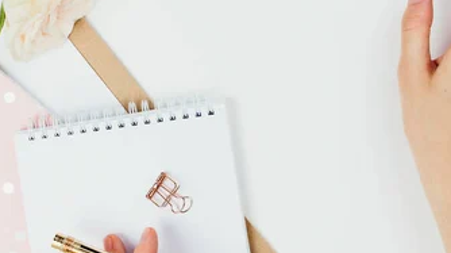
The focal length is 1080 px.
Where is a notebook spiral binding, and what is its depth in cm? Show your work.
Location: (116, 119)
Opposite edges: (24, 130), (215, 107)
Size in pixels = √((215 − 24)² + (130 − 107)²) = 192 px
Actual size ≈ 13.0 cm
Distance from the camera = focal length × actual size ÷ size in pixels = 1080 × 13.0 ÷ 192 = 73.1 cm
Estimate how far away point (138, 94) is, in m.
0.74
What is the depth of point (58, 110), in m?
0.75
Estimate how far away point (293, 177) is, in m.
0.74
